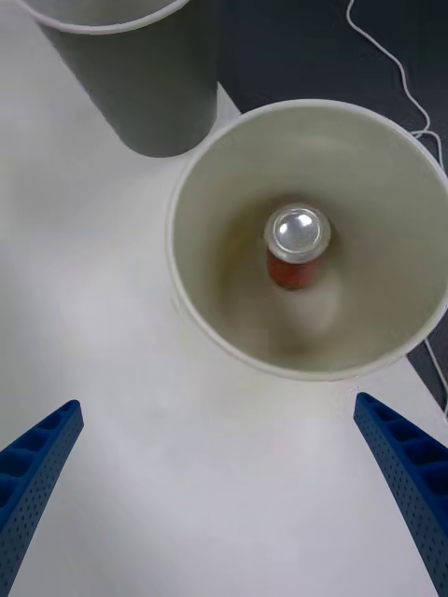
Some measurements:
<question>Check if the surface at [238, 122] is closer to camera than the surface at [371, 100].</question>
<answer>yes</answer>
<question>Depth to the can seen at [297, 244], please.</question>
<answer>36.8 cm</answer>
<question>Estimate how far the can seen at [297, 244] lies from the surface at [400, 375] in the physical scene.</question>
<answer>22.2 cm</answer>
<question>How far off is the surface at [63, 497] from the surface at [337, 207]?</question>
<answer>46.8 cm</answer>
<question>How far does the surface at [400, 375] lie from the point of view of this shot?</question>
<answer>44.8 cm</answer>
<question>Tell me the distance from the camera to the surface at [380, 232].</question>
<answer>33.7 cm</answer>
